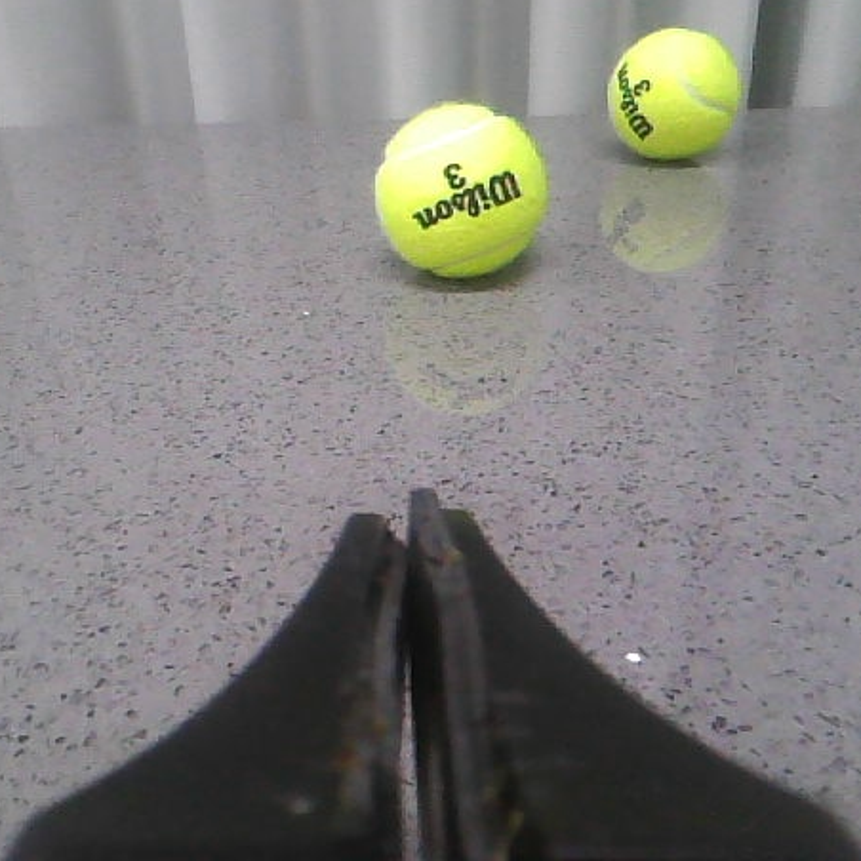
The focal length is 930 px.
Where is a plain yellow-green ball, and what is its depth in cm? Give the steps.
Location: (463, 170)
Edge pixels: (460, 103), (460, 277)
Size in pixels = 277 - 103 = 174 px
Real size ≈ 6.6 cm
Depth = focal length * real size / size in pixels = 930 * 6.6 / 174 = 35.3 cm
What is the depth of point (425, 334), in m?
0.33
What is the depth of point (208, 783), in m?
0.06
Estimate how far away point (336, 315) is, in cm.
35.3
